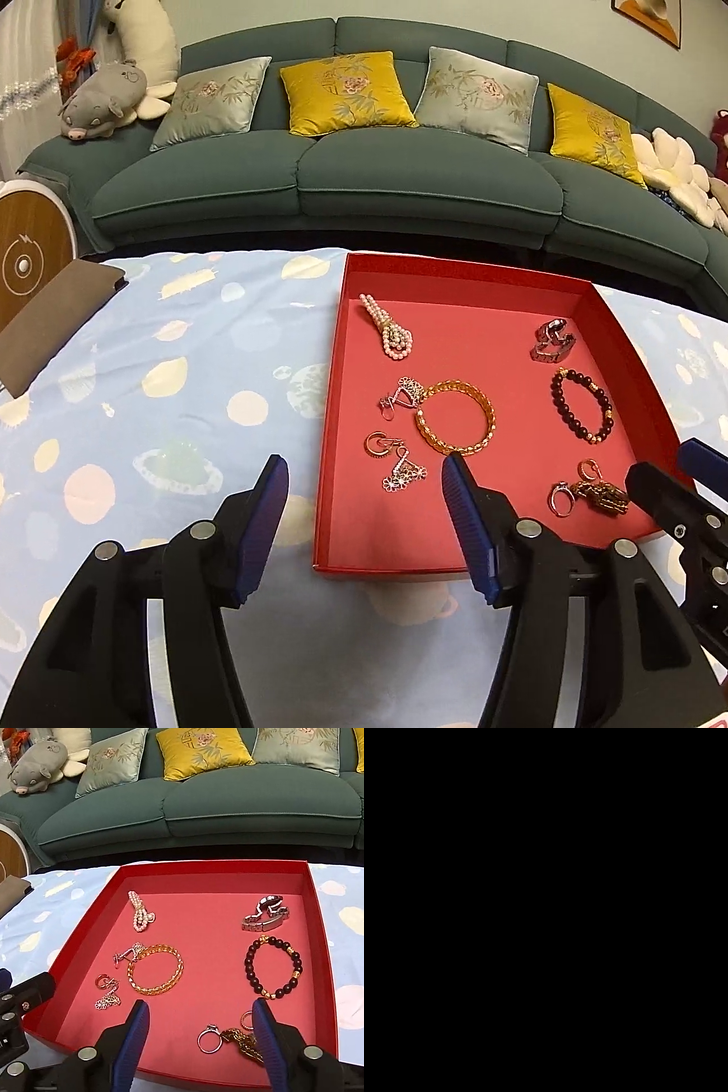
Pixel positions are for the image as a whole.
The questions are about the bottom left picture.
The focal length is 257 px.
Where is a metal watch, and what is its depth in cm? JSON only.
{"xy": [266, 914], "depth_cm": 28.7}
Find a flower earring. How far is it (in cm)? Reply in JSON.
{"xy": [107, 1001], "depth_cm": 23.4}
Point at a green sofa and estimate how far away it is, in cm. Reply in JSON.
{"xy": [262, 804], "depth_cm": 74.5}
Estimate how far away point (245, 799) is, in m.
0.759
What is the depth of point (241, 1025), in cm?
20.1
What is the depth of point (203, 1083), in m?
0.138
